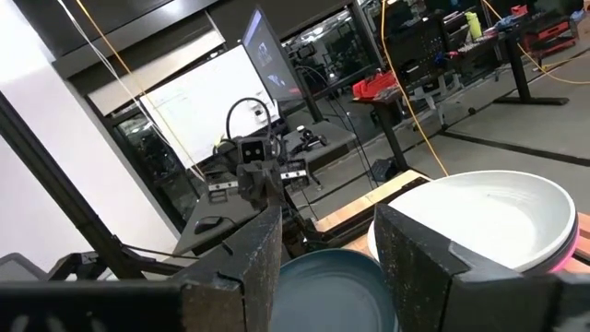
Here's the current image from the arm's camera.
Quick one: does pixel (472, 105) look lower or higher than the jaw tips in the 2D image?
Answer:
higher
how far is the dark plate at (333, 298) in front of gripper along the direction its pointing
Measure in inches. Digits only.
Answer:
6.1
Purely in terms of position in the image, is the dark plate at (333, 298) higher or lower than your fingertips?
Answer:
lower
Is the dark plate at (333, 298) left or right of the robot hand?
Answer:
right
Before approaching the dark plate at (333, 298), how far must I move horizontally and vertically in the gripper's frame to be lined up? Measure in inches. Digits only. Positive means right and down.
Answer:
[0.9, 7.5]
